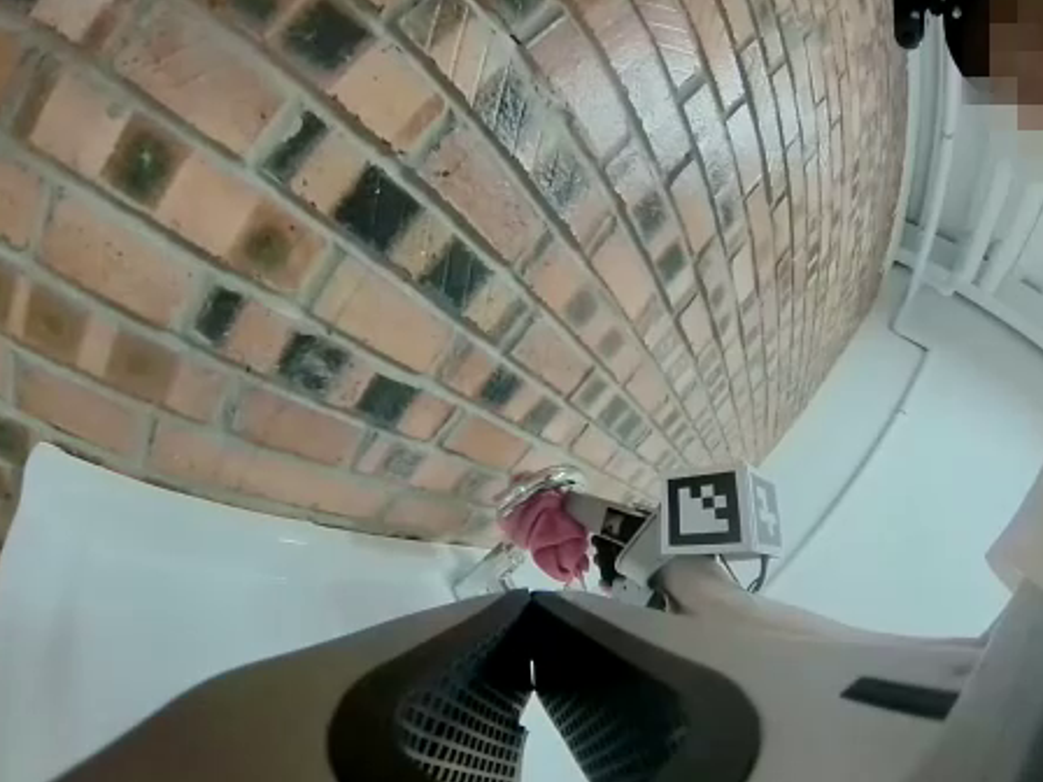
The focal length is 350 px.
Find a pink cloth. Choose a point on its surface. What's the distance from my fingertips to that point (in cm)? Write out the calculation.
Where the fingertips would meet: at (564, 574), depth ~ 11.0 cm
Pink cloth: at (538, 524), depth ~ 34.7 cm
Ahead = object depth - fingertip depth = 34.7 - 11.0 = 23.7 cm
Right of the fingertips ~ -0.9 cm
Down from the fingertips ~ 6.0 cm
Distance = sqrt(ahead**2 + right**2 + down**2) = sqrt(23.7**2 + (-0.9)**2 + 6.0**2) = 24.5 cm
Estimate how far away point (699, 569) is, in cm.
23.3
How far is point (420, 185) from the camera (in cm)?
20.9
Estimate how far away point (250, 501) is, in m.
0.270
